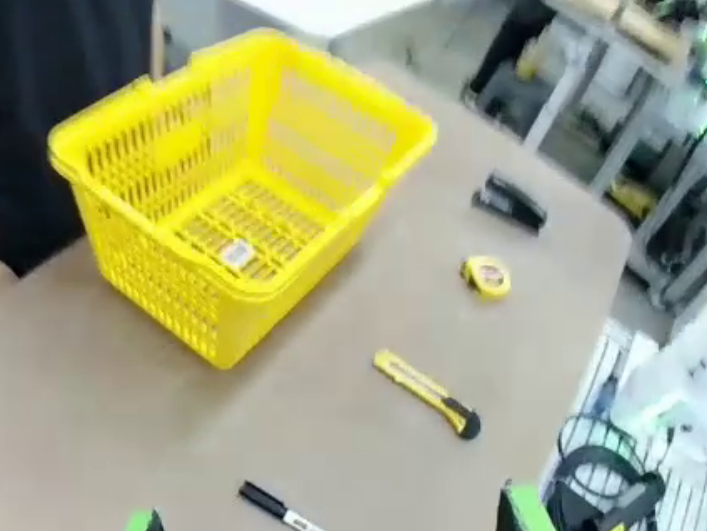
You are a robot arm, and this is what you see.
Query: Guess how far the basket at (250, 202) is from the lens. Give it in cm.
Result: Approximately 78.0 centimeters
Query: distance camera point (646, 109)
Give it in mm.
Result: Approximately 1977 millimeters
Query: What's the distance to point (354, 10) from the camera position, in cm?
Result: Approximately 130.1 centimeters
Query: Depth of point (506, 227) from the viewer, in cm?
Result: Approximately 91.9 centimeters
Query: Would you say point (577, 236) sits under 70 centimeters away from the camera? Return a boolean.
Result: False
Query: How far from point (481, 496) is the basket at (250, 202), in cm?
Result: Approximately 46.0 centimeters
